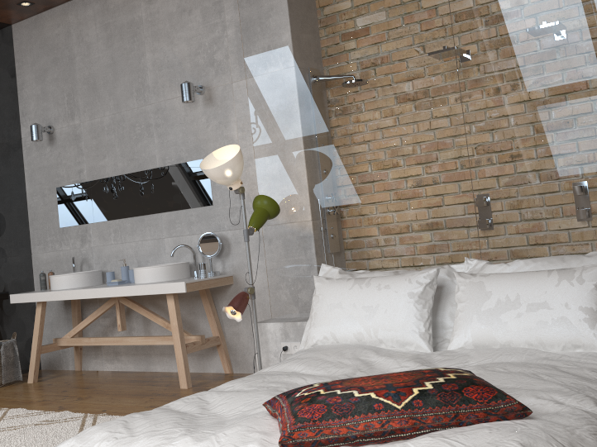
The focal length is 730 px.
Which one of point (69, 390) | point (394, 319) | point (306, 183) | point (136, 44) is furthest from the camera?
point (136, 44)

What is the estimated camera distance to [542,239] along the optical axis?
12.5ft

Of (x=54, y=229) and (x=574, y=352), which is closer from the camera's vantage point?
(x=574, y=352)

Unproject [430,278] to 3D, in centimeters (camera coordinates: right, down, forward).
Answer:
(64, 27, 363)

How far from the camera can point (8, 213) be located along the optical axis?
6.80 meters

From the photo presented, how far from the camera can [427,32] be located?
13.4ft

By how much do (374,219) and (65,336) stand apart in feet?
11.0

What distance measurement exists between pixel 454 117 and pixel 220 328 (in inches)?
104

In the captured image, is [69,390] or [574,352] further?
[69,390]

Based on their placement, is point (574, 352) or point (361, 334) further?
point (361, 334)

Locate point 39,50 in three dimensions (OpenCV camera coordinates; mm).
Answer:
(-2462, -1640, 6811)

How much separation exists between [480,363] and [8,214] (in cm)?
510

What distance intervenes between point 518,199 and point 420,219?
553 millimetres

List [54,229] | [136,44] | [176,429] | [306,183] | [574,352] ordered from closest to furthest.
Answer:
[176,429], [574,352], [306,183], [136,44], [54,229]

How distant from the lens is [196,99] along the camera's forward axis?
5804mm

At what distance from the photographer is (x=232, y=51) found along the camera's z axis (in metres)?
5.59

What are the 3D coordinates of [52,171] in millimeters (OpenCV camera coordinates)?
(-2304, -487, 6770)

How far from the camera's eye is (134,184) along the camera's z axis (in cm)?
620

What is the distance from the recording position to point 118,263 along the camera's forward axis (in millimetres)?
6348

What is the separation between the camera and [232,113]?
562cm

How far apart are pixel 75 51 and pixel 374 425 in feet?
17.7

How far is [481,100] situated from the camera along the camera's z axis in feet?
12.9

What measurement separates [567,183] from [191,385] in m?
2.98
